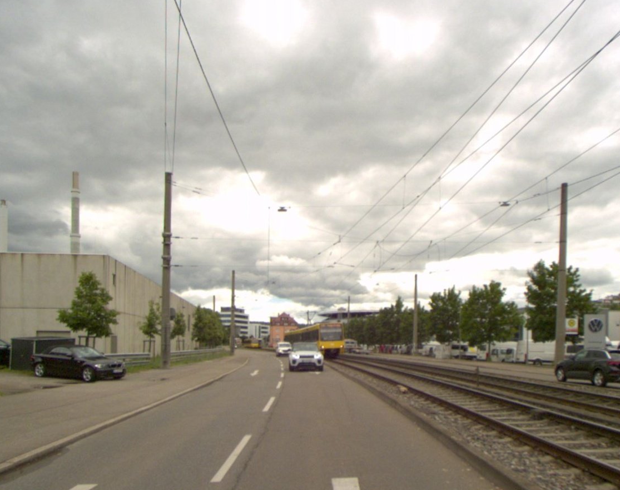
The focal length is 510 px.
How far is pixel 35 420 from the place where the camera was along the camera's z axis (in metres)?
10.3

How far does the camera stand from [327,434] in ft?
28.5

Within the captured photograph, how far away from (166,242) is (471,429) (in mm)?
23470

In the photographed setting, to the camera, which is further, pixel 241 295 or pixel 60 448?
pixel 241 295

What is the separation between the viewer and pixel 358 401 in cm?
1319

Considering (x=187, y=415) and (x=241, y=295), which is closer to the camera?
(x=187, y=415)

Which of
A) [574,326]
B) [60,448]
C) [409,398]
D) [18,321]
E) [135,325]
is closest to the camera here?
[60,448]

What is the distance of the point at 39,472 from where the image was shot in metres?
6.90

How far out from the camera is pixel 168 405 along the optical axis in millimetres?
13995

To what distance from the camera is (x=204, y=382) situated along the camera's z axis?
825 inches

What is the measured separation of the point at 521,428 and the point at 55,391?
46.4 ft

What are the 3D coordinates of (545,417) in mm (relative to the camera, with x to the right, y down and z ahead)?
(4646, 3363, 9363)

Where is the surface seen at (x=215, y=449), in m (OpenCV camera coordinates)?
(-1.53, 3.33, 7.84)

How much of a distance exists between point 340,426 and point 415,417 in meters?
1.48

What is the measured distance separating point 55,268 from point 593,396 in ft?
107

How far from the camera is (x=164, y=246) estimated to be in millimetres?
29578

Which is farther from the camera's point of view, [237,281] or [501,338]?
[237,281]

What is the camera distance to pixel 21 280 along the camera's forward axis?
34188 mm

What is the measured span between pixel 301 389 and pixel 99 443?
9475 millimetres

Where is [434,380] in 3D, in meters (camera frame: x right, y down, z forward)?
(5.30, 5.65, 20.49)

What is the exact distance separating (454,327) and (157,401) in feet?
164

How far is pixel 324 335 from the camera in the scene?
51043 mm

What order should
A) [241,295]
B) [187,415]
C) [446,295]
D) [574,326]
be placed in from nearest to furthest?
[187,415]
[574,326]
[446,295]
[241,295]
